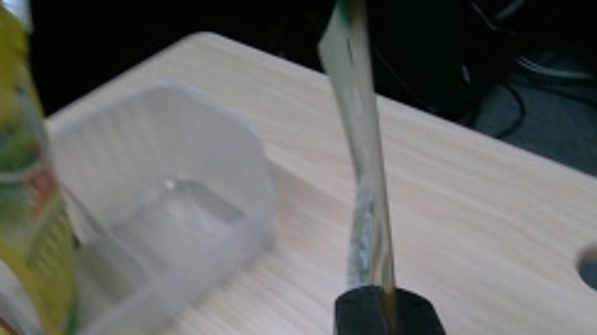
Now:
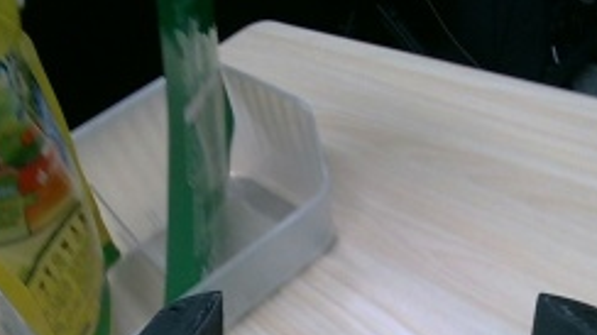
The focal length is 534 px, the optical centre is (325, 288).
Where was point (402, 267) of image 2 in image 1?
[328, 265]
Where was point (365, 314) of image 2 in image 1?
[298, 302]
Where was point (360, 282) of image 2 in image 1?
[294, 276]
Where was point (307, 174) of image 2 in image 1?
[252, 185]
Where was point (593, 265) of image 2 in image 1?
[472, 269]
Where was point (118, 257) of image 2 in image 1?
[79, 247]
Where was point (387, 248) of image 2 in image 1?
[317, 249]
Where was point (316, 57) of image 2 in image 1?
[256, 74]
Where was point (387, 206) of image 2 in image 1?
[317, 214]
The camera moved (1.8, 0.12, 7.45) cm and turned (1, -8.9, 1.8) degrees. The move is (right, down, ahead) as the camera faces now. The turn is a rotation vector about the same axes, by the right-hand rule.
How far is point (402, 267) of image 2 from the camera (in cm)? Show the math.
Same point in image 1: (328, 265)
Lens distortion: small
Corrected for the turn = (328, 265) rotated by (-1, 8.9, -1.8) degrees = (411, 273)
Disparity in x = 411 - 402 = 9 px, too small to triangulate
Depth by eye ≈ 32.6 cm
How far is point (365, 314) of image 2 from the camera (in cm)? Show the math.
Same point in image 1: (298, 302)
Lens distortion: small
Corrected for the turn = (298, 302) rotated by (-1, 8.9, -1.8) degrees = (382, 311)
Disparity in x = 382 - 365 = 17 px
Pixels from centre = 382 - 325 = 57 px
Depth = (focal length * move right - pixels from centre * move ahead) / disparity = (534 * 1.8 - 57 * 7.45) / 17 = (961.2 - 424.65) / 17 = 536.55 / 17 = 31.6 cm
